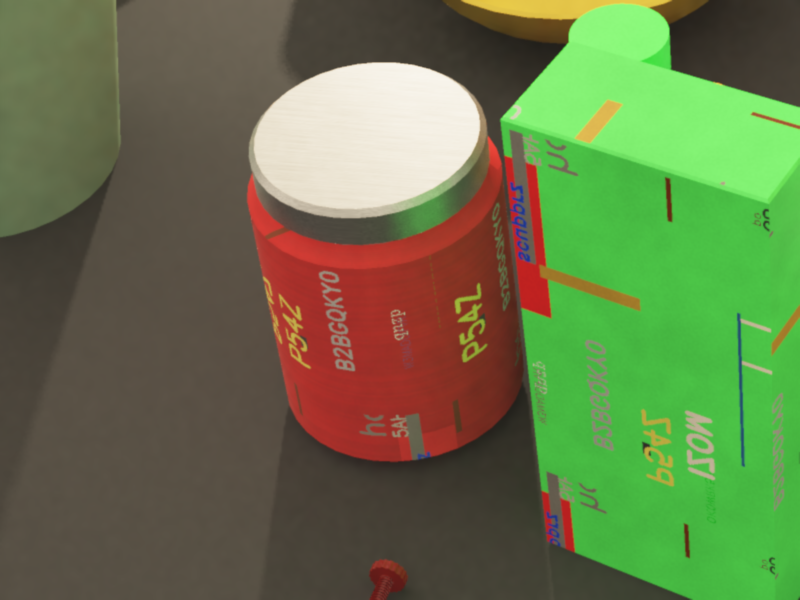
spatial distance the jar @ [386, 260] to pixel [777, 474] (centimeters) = 13.8
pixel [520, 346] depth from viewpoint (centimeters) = 83.5
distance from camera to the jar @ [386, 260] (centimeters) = 76.1
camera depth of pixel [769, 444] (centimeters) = 70.1
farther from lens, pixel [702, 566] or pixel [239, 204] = pixel [239, 204]
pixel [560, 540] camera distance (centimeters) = 79.0
